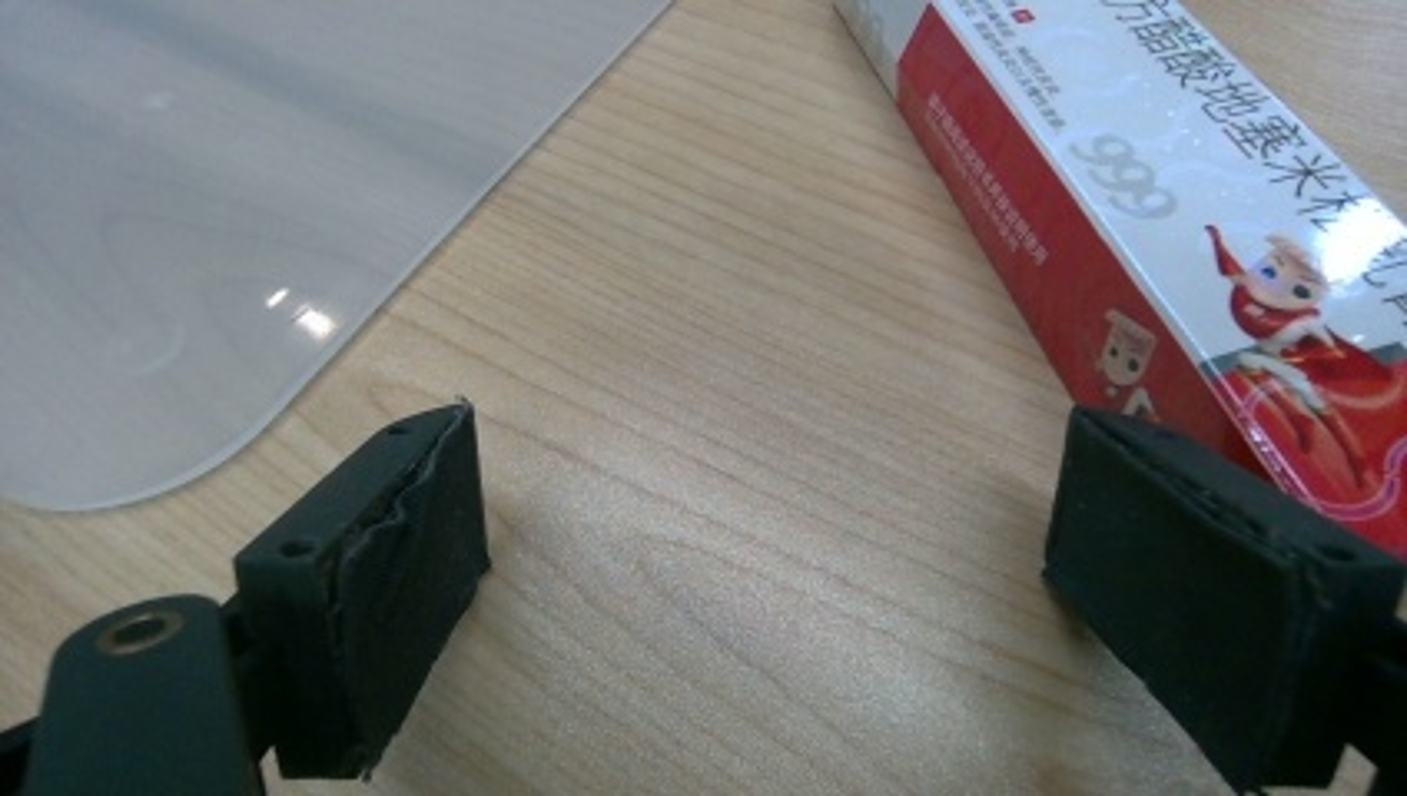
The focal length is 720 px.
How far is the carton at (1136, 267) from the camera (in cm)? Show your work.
Real size: about 5.1 cm
Endpoints: (1048, 356), (1292, 112)
Apparent size = sqrt((1292 - 1048)^2 + (356 - 112)^2) = 345 px
Distance = focal length * real size / apparent size = 720 * 5.1 / 345 = 10.6 cm
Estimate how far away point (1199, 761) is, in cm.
8.8
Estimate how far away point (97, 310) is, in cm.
12.3
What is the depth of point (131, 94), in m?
0.148
